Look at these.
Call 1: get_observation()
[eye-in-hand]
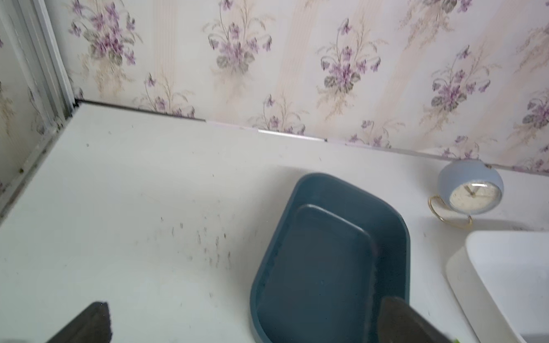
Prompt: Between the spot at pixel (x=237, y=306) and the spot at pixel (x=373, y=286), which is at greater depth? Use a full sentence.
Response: Between the spot at pixel (x=373, y=286) and the spot at pixel (x=237, y=306), the one that lies farther from the camera is the spot at pixel (x=373, y=286).

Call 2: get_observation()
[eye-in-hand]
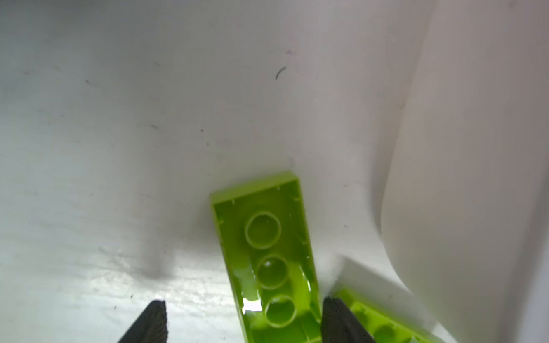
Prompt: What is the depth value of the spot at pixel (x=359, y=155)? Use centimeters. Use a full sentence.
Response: The camera sees the spot at pixel (x=359, y=155) at a depth of 11.7cm.

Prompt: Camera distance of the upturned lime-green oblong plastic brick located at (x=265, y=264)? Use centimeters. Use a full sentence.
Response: Along the camera's viewing axis, the upturned lime-green oblong plastic brick located at (x=265, y=264) is 10.7cm out.

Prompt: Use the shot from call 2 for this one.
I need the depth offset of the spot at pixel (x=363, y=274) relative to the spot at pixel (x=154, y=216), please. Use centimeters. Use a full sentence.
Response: Along the optical axis, the spot at pixel (x=363, y=274) lies beyond the spot at pixel (x=154, y=216) by 3.1cm.

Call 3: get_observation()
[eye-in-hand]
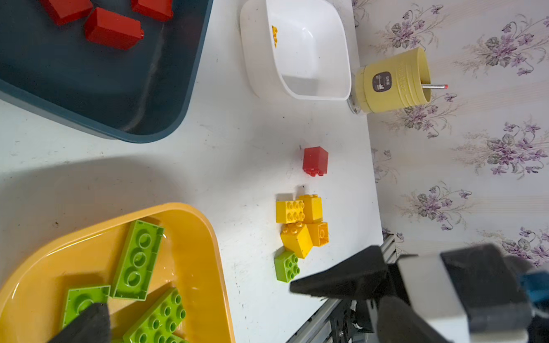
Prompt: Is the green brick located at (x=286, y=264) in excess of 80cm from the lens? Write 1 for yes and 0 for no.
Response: 0

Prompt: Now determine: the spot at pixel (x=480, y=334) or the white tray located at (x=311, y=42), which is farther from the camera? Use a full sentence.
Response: Depth comparison of the spot at pixel (x=480, y=334) and the white tray located at (x=311, y=42): the farther is the white tray located at (x=311, y=42).

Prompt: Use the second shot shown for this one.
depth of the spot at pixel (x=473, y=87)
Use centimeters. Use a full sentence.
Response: The spot at pixel (x=473, y=87) has a depth from the camera of 7.9cm.

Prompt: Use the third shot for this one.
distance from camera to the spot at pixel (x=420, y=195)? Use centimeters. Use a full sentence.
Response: The camera's distance to the spot at pixel (x=420, y=195) comes out to 82.8cm.

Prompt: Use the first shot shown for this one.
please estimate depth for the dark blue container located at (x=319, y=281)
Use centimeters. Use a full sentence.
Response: The image puts the dark blue container located at (x=319, y=281) at a depth of 38.8cm.

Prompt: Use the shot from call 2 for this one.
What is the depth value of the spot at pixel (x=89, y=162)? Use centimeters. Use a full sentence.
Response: The z-distance from the camera to the spot at pixel (x=89, y=162) is 9.1cm.

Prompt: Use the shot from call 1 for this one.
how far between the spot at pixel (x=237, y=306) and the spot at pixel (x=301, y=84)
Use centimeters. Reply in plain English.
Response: Straight-line distance, the spot at pixel (x=237, y=306) to the spot at pixel (x=301, y=84): 38.6cm.

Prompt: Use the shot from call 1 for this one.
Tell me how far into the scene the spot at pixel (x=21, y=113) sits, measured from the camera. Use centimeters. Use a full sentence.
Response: The camera depth at the spot at pixel (x=21, y=113) is 41.6cm.

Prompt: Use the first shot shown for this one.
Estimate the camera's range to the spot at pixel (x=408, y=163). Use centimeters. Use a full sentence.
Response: Measured from the camera, the spot at pixel (x=408, y=163) is 61.2cm away.

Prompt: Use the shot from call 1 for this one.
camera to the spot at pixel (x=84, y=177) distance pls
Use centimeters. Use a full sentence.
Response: The z-distance from the camera to the spot at pixel (x=84, y=177) is 39.7cm.

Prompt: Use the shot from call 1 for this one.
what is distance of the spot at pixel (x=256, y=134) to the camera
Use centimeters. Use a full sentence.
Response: Measured from the camera, the spot at pixel (x=256, y=134) is 55.4cm away.

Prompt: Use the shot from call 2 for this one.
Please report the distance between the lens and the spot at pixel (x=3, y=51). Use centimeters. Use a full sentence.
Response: Seen from the camera, the spot at pixel (x=3, y=51) lies at a depth of 7.7cm.

